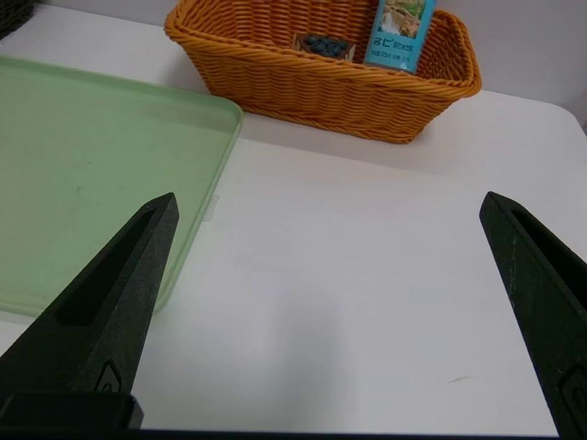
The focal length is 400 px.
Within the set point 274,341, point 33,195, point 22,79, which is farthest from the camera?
point 22,79

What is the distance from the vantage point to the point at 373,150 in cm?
41.1

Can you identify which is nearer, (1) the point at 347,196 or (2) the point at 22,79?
(1) the point at 347,196

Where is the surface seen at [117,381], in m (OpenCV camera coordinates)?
(-0.038, 0.035, 0.086)

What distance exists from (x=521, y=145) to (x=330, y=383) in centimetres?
36.7

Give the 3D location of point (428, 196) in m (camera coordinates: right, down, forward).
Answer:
(0.126, -0.022, 0.373)

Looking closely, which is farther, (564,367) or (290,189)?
(290,189)

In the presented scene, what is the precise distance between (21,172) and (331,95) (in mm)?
276

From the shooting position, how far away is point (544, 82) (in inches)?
20.18

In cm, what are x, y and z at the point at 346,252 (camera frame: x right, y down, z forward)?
(4.2, 2.6, 31.3)

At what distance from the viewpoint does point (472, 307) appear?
0.293m

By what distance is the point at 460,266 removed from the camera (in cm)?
31.9

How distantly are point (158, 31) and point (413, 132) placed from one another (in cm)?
36.8

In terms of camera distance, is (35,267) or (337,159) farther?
(337,159)

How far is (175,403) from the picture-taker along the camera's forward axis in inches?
8.74

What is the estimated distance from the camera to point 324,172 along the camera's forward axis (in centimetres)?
37.8

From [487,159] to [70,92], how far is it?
0.443 metres

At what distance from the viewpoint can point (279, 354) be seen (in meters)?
0.249

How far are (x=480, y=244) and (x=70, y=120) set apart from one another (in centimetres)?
39.4

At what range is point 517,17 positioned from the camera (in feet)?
1.516

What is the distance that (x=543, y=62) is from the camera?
1.621 feet

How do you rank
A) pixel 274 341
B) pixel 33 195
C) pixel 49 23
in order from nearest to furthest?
pixel 274 341 < pixel 33 195 < pixel 49 23

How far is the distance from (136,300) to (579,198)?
448mm
